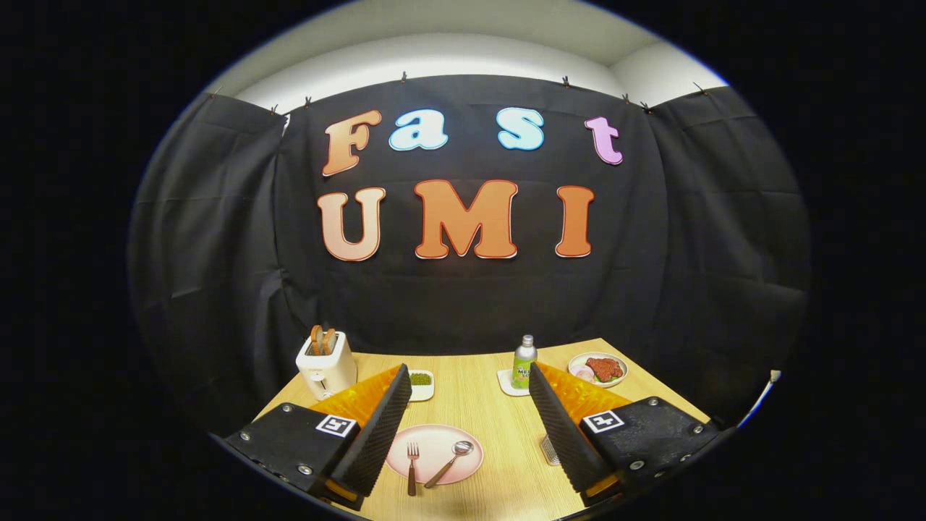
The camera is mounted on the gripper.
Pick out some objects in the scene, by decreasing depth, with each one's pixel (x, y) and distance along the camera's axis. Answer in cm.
- orange letter: [576, 200], 77.2 cm
- orange letter: [489, 211], 76.9 cm
- orange letter: [331, 205], 75.7 cm
- pink letter: [602, 134], 71.1 cm
- light blue letter: [522, 130], 70.7 cm
- light blue letter: [422, 128], 69.7 cm
- orange letter: [354, 131], 69.2 cm
- red meat: [605, 370], 55.5 cm
- white oval plate: [419, 393], 54.2 cm
- green bottle: [526, 354], 53.3 cm
- white toaster: [325, 376], 42.8 cm

